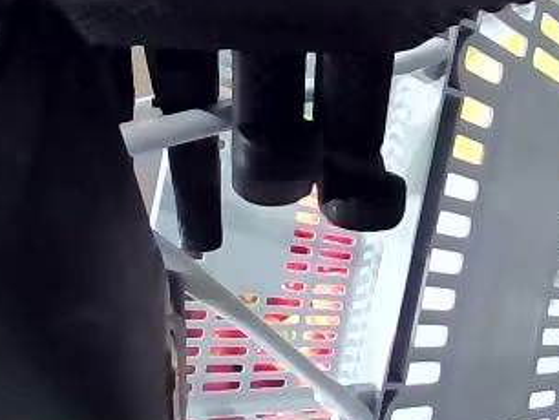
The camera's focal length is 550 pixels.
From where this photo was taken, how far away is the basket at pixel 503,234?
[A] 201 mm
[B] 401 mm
A
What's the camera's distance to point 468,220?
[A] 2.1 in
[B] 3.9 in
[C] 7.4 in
C
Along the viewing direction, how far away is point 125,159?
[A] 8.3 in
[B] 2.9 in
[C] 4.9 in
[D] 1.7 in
B
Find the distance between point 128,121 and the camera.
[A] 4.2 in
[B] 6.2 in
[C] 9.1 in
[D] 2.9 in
A
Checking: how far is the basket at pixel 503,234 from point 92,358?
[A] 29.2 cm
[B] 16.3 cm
B
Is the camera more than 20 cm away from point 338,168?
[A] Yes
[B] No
B
